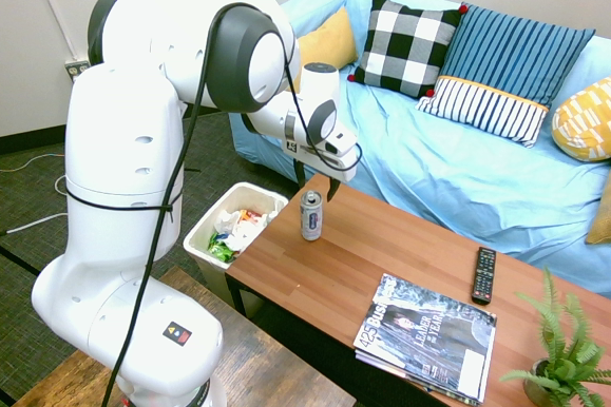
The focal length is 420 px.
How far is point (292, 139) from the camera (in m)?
0.816
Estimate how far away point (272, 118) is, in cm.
80.4
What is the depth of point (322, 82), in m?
0.812
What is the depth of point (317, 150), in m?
0.945
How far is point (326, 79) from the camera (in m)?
0.815
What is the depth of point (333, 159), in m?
0.943
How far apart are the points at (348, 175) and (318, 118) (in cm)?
19.9
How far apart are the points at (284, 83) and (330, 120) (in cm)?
24.2
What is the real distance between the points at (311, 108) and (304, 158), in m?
0.230
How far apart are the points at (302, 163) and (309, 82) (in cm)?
26.5
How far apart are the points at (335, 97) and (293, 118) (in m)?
0.119
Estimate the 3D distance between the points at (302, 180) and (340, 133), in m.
0.200
